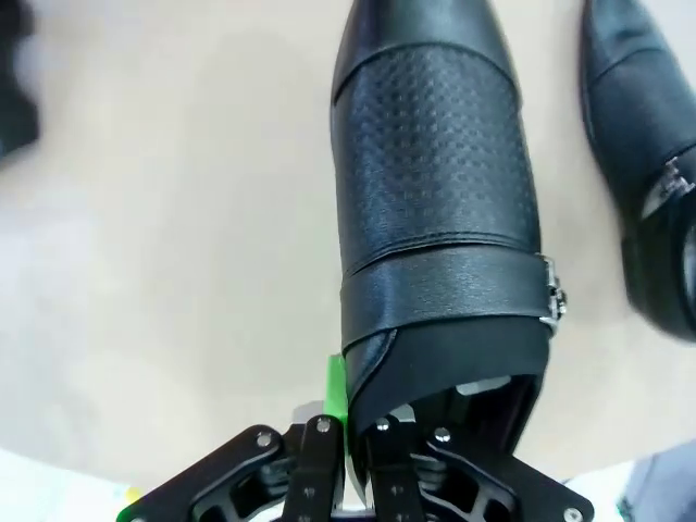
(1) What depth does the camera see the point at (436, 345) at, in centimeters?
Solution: 9.5 centimeters.
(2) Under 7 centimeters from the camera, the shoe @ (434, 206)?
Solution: no
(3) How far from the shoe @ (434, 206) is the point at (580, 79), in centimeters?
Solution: Straight line: 23.4 centimeters.
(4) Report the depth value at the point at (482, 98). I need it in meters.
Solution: Somewhere near 0.106 meters.
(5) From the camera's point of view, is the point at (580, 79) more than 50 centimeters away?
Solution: no
